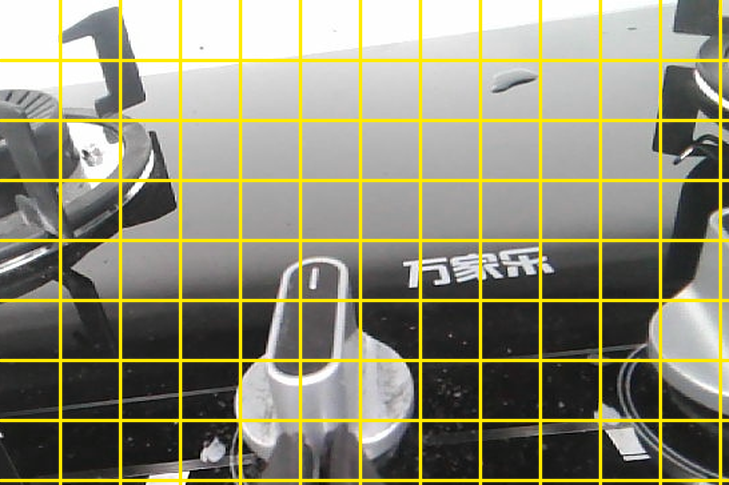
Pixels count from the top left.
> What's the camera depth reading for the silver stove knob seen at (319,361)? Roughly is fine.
11 centimetres
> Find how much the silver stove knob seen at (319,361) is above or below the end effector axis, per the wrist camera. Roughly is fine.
up: 2 centimetres
